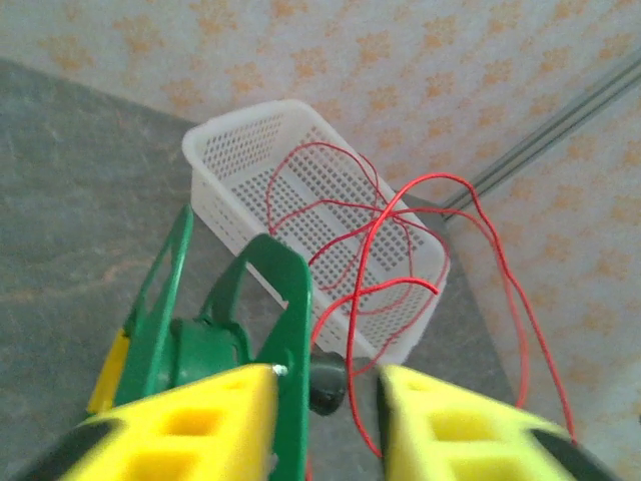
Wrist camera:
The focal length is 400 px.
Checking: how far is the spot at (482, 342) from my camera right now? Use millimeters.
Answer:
Maybe 712 mm.
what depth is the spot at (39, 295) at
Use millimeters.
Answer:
Estimated at 363 mm.
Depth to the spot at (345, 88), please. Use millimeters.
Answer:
I'd estimate 611 mm.
